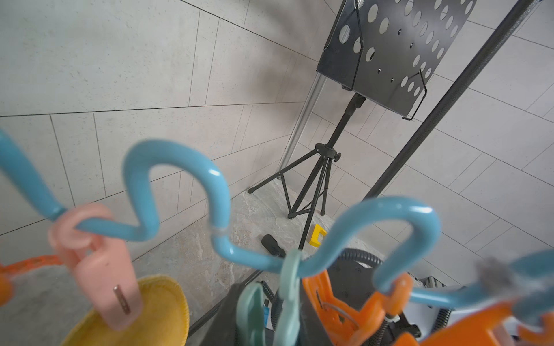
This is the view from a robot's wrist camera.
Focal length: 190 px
[request] Could you work out how far sideways the hand has to go to line up with the teal clip seen at (251,326)? Use a full sentence.
[reply] Taken left-right from the claw, the teal clip seen at (251,326) is located 6 mm left.
